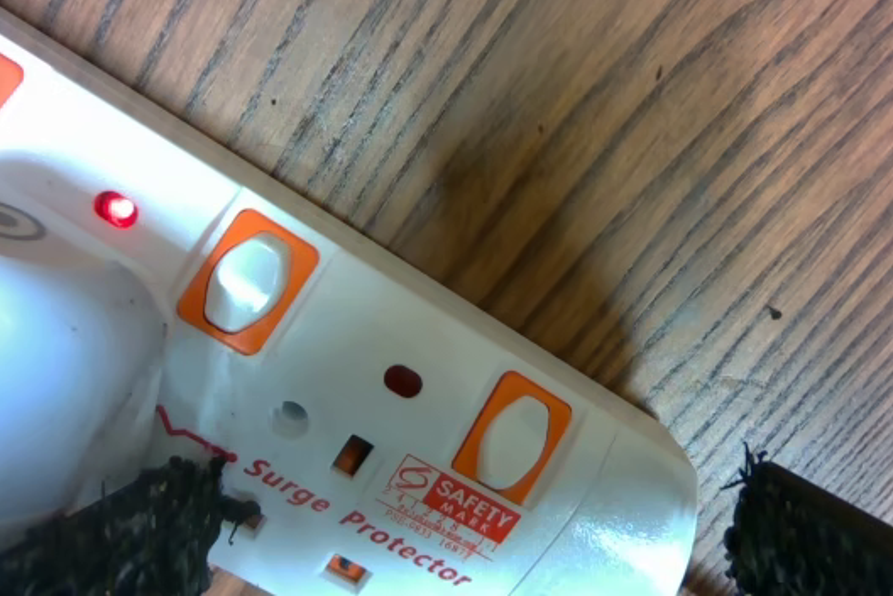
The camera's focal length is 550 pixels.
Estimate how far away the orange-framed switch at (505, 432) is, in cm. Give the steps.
Real size ≈ 1.6 cm
Endpoints: (477, 416), (550, 458)
Size in pixels = √((550 - 477)² + (458 - 416)²) = 84 px
Depth = focal length · real size / size in pixels = 550 · 1.6 / 84 = 10.5 cm
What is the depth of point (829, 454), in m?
0.13
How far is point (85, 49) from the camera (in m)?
0.11
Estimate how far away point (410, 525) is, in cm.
10.3
